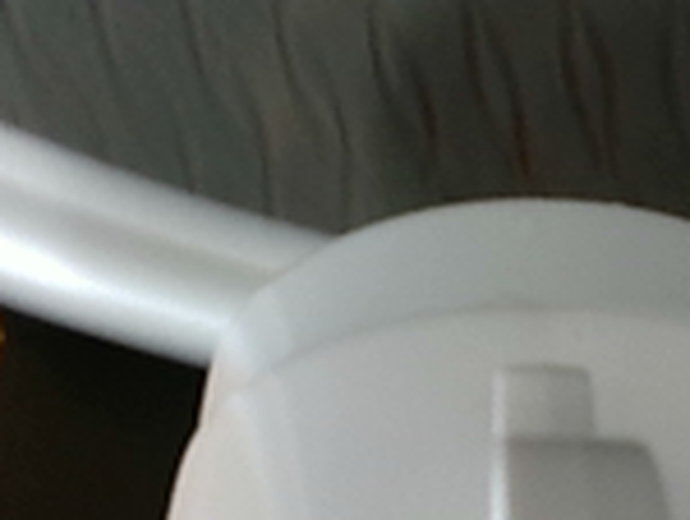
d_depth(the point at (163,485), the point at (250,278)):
31.8 cm.
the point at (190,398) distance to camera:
51.2 cm.
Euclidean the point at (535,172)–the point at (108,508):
36.6 cm.
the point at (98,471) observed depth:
50.7 cm.
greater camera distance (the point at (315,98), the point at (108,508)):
The point at (108,508).
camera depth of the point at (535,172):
16.1 cm.
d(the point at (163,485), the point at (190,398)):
3.4 cm.
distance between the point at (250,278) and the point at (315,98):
3.2 cm.
